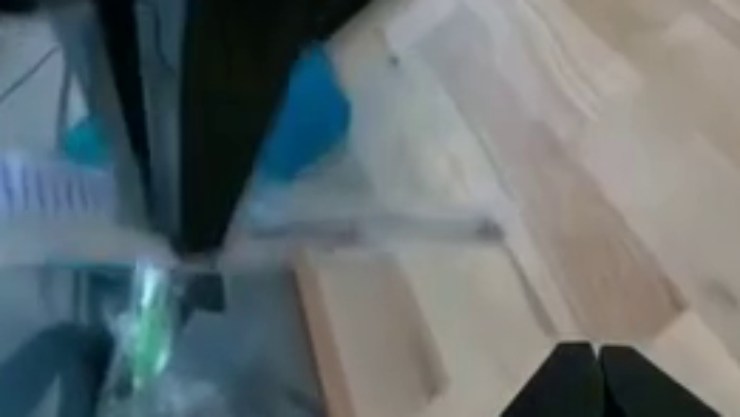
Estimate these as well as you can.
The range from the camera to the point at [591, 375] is 9.3 centimeters.
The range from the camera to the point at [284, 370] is 39.1 centimeters.
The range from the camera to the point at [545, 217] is 38.2 centimeters.
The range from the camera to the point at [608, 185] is 36.8 centimeters.
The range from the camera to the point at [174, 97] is 19.4 centimeters.
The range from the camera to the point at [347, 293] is 44.6 centimeters.
